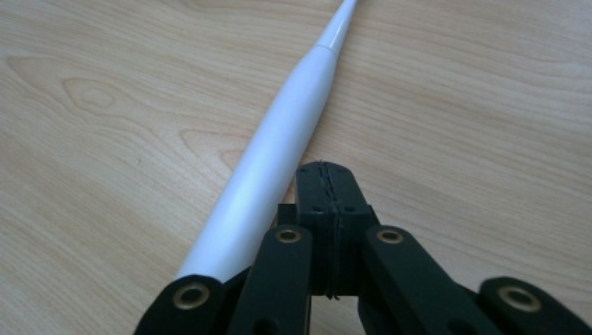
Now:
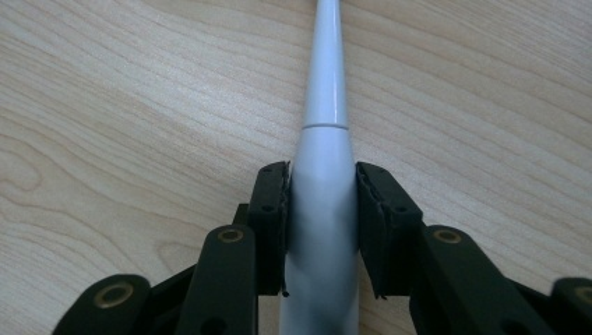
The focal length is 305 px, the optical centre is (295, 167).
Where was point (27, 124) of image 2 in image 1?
[112, 75]
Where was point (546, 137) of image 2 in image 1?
[437, 61]
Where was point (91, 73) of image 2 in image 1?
[155, 48]
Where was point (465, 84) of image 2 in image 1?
[382, 39]
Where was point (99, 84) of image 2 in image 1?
[159, 53]
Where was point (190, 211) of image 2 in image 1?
[205, 112]
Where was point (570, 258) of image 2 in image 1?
[463, 125]
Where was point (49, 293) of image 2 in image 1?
[104, 163]
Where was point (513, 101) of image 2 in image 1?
[413, 45]
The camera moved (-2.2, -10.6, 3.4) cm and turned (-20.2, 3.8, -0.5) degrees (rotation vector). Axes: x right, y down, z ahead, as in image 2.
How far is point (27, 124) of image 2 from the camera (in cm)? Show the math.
Same point in image 1: (112, 75)
Lens distortion: small
With the camera's turn undone = (112, 75) rotated by (20.2, -3.8, 0.5) degrees = (43, -74)
Disparity in y = -74 - 124 = -198 px
Pixels from centre = -74 - 167 = -241 px
Depth = (focal length * move down - pixels from centre * move ahead) / disparity = (305 * (-10.6) - (-241) * 3.4) / (-198) = (-3233 - (-819.4)) / (-198) = -2413.6 / (-198) = 12.2 cm
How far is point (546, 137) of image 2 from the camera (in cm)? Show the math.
Same point in image 1: (437, 61)
Lens distortion: small
With the camera's turn undone = (437, 61) rotated by (20.2, -3.8, 0.5) degrees = (442, -75)
Disparity in y = -75 - 137 = -212 px
Pixels from centre = -75 - 167 = -242 px
Depth = (focal length * move down - pixels from centre * move ahead) / disparity = (305 * (-10.6) - (-242) * 3.4) / (-212) = (-3233 - (-822.8)) / (-212) = -2410.2 / (-212) = 11.4 cm
